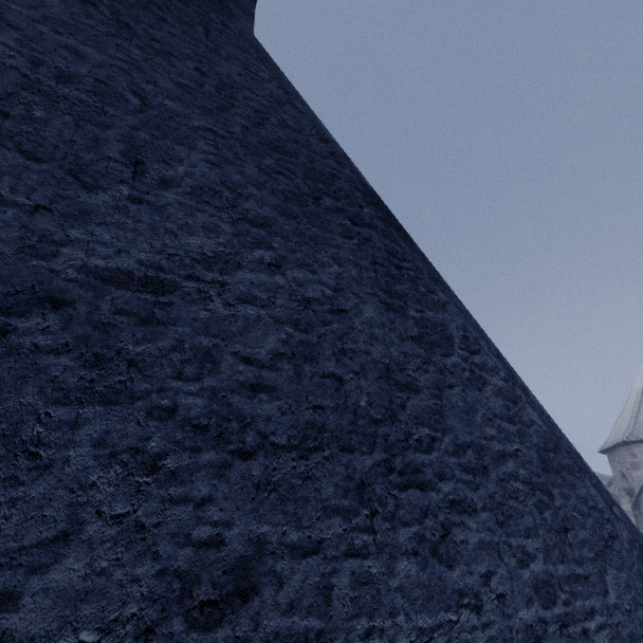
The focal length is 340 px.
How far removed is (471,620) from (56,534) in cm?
231

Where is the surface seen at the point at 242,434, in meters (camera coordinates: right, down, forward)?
(-0.44, 0.62, 1.88)

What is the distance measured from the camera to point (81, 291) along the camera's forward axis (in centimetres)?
179

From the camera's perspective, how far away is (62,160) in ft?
6.61

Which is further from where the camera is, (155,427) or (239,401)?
(239,401)

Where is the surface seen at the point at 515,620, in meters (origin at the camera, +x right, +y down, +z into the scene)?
(1.27, 1.95, 2.21)

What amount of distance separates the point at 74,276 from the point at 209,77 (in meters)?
2.19

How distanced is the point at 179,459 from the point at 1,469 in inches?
26.5

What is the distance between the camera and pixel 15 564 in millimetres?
1308

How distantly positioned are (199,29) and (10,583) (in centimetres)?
408

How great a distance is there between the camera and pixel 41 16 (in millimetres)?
2297

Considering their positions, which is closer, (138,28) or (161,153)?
(161,153)

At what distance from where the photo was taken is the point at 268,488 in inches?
72.1

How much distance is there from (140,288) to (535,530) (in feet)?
10.8

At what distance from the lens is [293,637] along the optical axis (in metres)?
1.63

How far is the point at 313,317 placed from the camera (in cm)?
241

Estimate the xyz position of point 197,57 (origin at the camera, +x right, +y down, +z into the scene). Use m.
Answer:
(-1.08, -2.29, 2.93)

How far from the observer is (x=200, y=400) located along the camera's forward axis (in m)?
1.85

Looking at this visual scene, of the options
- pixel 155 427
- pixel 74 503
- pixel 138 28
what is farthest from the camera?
pixel 138 28

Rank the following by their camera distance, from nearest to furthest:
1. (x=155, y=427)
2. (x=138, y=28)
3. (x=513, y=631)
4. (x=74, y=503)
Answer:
(x=74, y=503) → (x=155, y=427) → (x=513, y=631) → (x=138, y=28)

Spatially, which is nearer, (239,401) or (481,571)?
(239,401)

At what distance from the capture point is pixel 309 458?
78.7 inches

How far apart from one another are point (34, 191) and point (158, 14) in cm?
217
